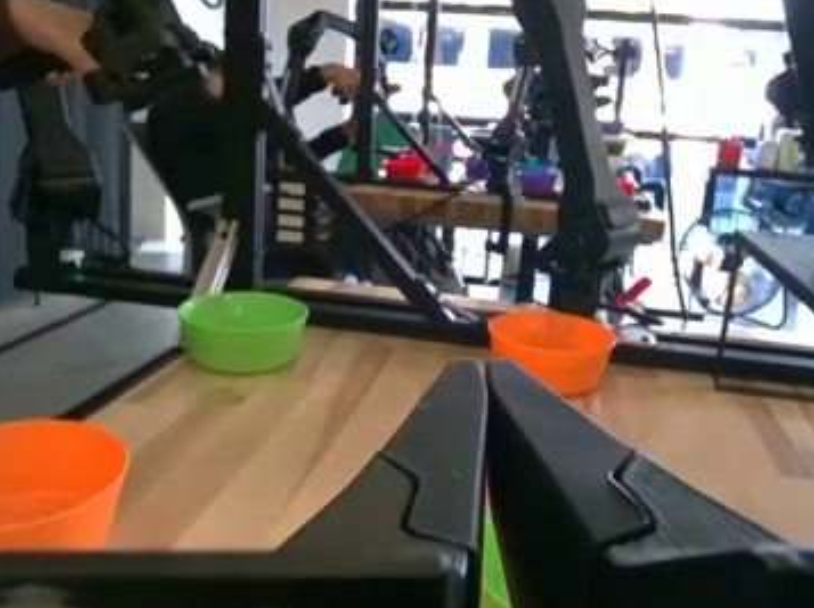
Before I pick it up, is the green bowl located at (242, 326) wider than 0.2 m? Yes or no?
No.

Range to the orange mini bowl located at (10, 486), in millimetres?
427 mm.

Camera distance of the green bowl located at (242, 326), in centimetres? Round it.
71 cm.

